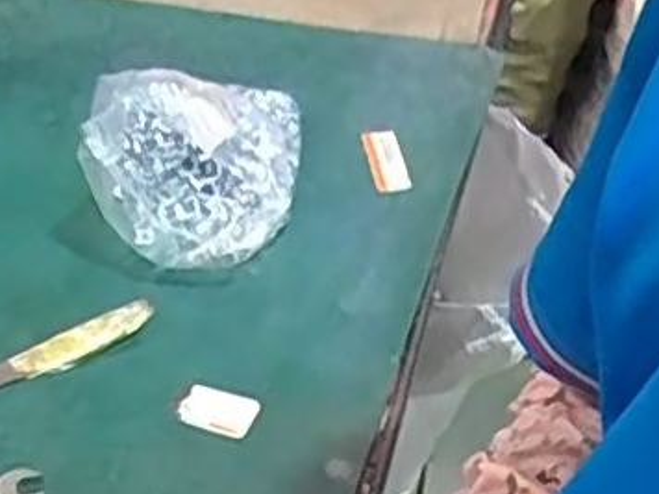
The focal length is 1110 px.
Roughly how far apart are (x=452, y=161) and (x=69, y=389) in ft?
1.05

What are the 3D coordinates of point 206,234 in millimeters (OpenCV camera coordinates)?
(-83, -9, 745)

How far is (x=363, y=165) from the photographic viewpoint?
0.82 meters

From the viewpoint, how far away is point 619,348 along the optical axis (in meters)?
0.31

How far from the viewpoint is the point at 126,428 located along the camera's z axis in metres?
0.63

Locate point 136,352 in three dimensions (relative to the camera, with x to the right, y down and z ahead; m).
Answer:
(-0.119, 0.065, 0.674)

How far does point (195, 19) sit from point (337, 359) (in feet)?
1.56

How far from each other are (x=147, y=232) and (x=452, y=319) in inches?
9.21

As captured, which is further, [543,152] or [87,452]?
[543,152]

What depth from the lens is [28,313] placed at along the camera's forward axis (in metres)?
0.70

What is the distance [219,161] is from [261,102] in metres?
0.07

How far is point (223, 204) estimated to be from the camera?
77.9cm

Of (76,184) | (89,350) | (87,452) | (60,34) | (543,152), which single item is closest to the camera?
(87,452)

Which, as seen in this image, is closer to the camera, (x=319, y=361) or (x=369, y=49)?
(x=319, y=361)

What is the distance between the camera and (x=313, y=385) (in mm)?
650

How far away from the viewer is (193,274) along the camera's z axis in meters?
0.73

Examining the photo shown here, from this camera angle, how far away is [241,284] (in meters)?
0.72

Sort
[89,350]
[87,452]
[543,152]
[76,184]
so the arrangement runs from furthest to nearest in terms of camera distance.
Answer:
1. [543,152]
2. [76,184]
3. [89,350]
4. [87,452]

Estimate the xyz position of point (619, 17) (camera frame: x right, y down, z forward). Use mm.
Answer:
(397, -314, 1559)

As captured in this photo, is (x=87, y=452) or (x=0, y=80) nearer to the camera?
(x=87, y=452)

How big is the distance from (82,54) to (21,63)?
0.06 m

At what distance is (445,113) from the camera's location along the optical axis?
2.795 ft

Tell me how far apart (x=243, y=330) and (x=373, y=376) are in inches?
3.63
